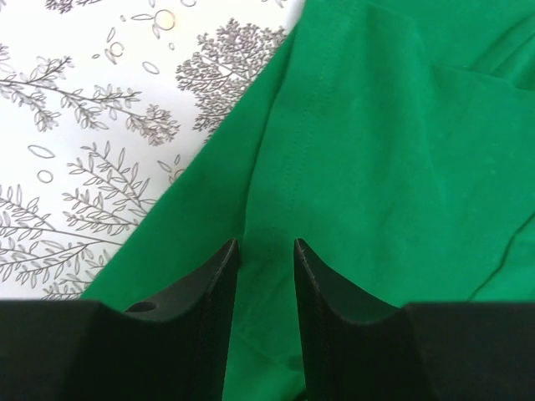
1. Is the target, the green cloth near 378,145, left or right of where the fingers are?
right
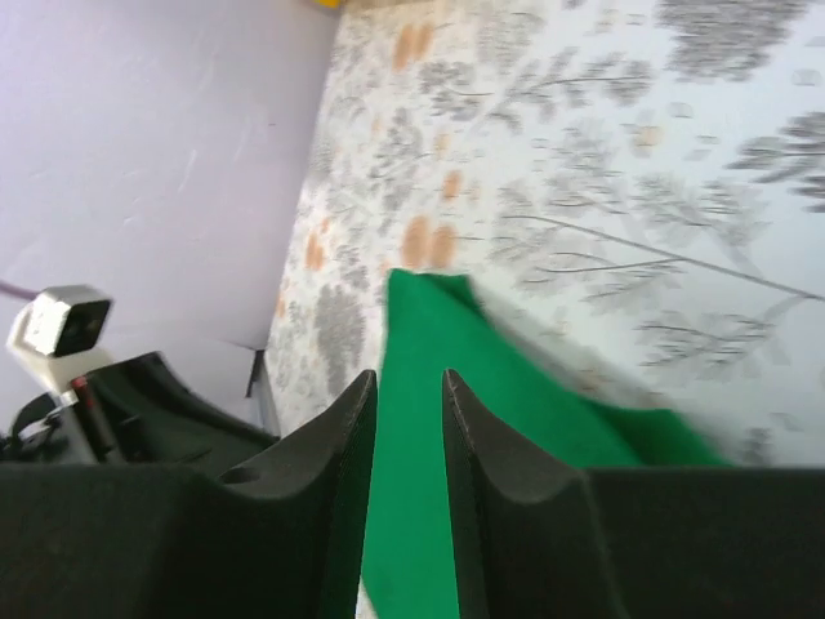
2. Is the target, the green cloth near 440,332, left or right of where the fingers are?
right
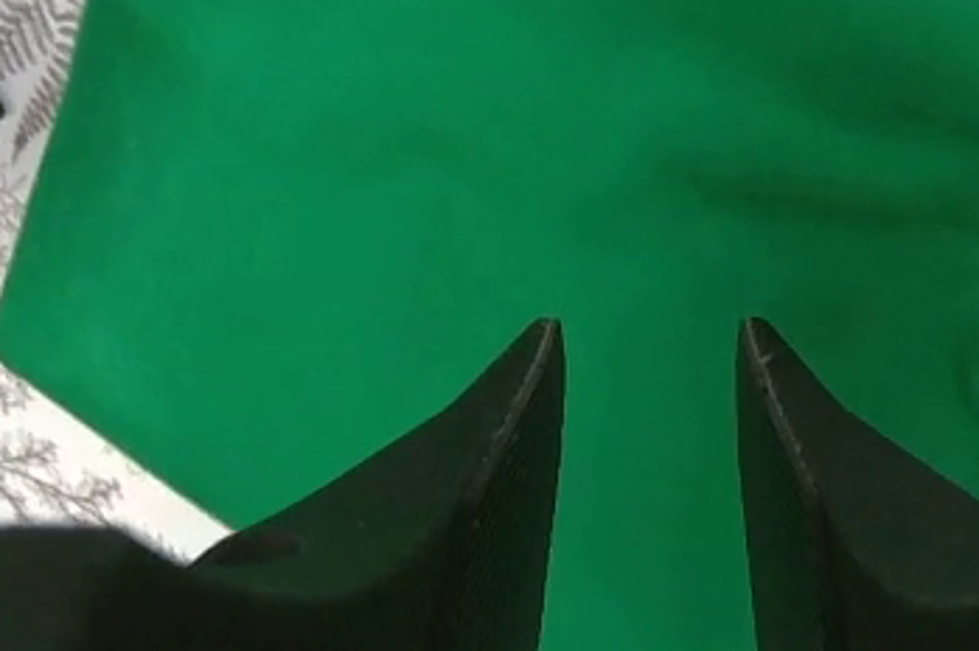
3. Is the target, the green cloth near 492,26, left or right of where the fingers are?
left
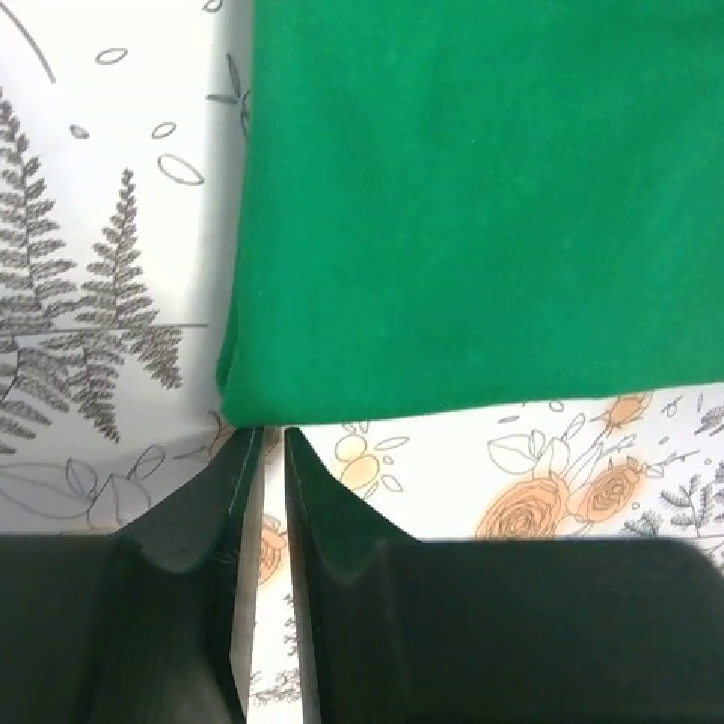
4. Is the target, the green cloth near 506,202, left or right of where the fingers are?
right
